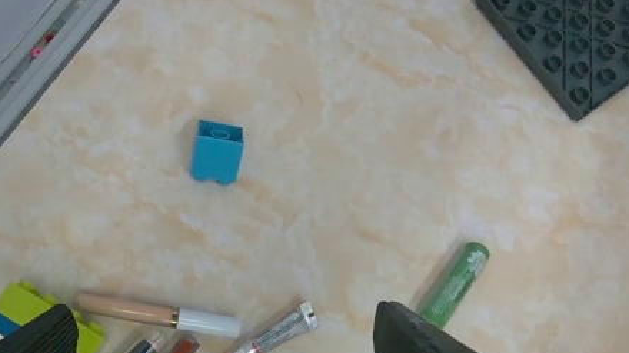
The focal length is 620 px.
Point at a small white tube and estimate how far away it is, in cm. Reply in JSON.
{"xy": [300, 322], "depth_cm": 39.9}
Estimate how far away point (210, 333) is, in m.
0.40
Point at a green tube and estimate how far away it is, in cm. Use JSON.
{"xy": [452, 286], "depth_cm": 41.4}
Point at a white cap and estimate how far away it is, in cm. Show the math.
Pixel: (195, 322)
Edges: (178, 318), (239, 328)
Size in pixels = √((239 - 178)² + (328 - 318)²) = 62 px
Actual size ≈ 3.9 cm
Distance = focal length · actual size / size in pixels = 620 · 3.9 / 62 = 39.0 cm
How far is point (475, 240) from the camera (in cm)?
43.9
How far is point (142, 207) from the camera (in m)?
0.41
